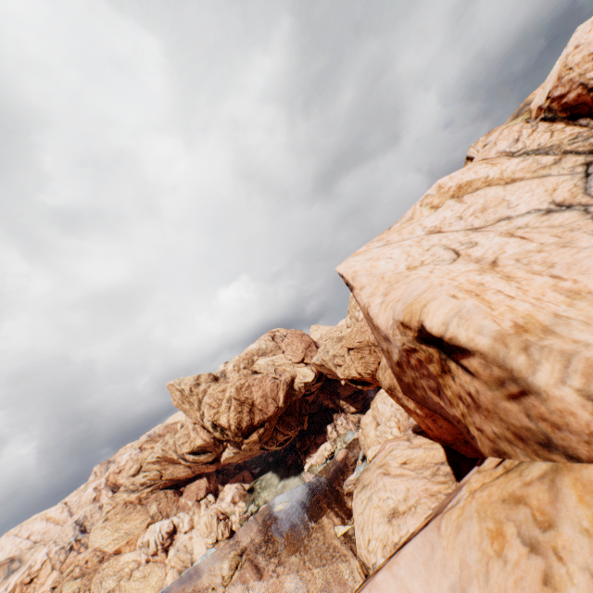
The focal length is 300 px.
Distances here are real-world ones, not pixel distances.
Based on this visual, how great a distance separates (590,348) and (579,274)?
13.1 feet

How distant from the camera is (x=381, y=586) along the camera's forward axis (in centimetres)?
672

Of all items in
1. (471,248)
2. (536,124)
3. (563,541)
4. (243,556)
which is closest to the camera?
(563,541)

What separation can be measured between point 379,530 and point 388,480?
2895 millimetres

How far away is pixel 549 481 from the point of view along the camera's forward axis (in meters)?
5.42

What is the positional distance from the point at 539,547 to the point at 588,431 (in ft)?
6.60

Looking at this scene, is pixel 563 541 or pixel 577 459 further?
pixel 577 459

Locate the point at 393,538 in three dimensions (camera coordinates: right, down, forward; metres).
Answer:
(5.41, 13.53, 16.56)

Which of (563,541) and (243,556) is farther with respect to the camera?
(243,556)

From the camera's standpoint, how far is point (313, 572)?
147 ft

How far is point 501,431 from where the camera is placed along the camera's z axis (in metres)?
6.79

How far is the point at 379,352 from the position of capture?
65875 millimetres

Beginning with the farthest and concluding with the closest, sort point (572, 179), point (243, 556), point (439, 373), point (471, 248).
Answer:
point (243, 556) → point (572, 179) → point (471, 248) → point (439, 373)

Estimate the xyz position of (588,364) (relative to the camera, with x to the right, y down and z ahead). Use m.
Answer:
(4.99, 1.16, 5.06)

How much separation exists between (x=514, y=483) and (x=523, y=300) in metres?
4.18

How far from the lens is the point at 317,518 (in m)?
59.1

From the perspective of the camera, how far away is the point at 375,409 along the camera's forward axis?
63250mm

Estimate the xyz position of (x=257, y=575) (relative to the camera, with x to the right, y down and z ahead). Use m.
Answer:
(-7.20, 51.08, 54.22)

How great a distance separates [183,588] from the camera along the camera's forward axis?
232ft

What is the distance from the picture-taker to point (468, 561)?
217 inches

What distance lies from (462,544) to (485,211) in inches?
504

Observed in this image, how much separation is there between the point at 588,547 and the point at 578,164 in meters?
15.1

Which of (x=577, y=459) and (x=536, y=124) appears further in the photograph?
(x=536, y=124)
